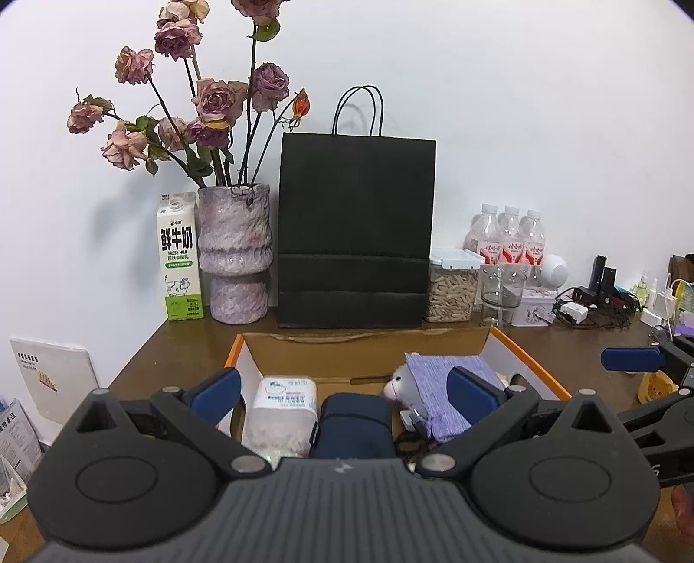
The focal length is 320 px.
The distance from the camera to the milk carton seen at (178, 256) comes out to 0.521 metres.
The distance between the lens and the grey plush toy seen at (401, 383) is 0.343 metres.
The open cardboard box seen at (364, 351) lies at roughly 0.394 metres from the camera.
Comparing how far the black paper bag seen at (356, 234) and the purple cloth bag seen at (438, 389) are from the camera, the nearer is the purple cloth bag.
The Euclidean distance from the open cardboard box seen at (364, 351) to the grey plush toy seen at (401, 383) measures 0.068 metres.
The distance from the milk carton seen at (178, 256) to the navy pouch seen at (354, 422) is 0.431 metres.
